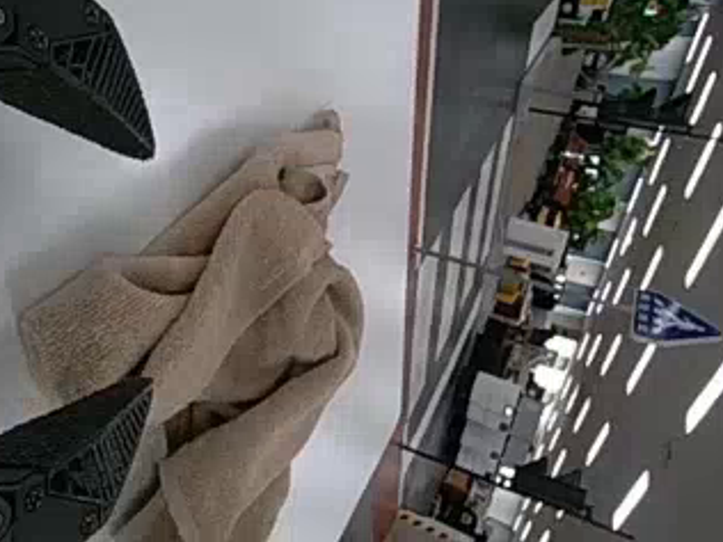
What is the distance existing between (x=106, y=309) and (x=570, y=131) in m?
11.861

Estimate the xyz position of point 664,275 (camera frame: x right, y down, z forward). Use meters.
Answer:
(4.598, 0.069, 7.649)

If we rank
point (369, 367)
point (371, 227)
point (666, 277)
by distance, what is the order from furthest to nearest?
point (666, 277) → point (369, 367) → point (371, 227)

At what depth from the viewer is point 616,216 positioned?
1032.6 cm

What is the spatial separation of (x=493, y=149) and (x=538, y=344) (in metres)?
5.610

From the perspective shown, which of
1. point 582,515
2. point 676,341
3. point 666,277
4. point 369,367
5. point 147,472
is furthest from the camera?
point 666,277

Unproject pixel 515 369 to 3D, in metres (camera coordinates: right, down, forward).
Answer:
(2.896, 1.853, 9.437)

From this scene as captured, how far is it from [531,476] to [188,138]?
5.258 m

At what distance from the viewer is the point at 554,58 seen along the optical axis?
7.648 m

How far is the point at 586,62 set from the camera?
9424 millimetres

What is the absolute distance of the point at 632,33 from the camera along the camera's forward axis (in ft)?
25.448

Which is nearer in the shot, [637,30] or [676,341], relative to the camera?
[676,341]

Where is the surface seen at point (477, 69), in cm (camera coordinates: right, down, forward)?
(94.1, -165.0, 406.7)

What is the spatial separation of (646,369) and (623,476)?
1.530 metres

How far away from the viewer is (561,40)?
7839mm

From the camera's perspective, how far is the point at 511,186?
7.557m

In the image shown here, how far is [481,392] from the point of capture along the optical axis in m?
8.541

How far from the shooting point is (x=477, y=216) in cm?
583.0

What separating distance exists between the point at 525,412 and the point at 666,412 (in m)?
2.945

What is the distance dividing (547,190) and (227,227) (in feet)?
36.212

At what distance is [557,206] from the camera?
10111 mm

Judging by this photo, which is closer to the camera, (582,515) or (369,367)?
(369,367)

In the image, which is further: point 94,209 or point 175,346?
point 175,346
